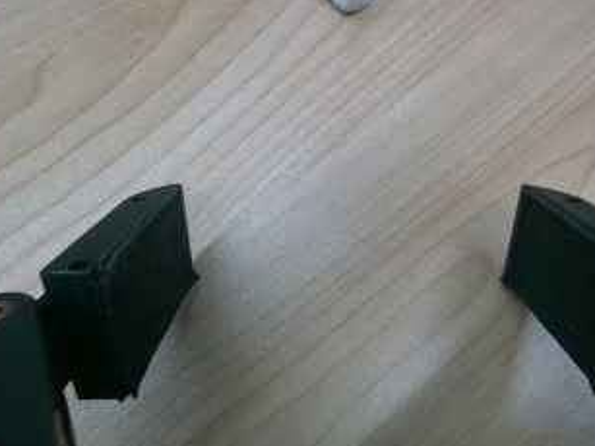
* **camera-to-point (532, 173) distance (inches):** 4.5
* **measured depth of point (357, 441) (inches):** 3.6
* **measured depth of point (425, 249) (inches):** 4.2
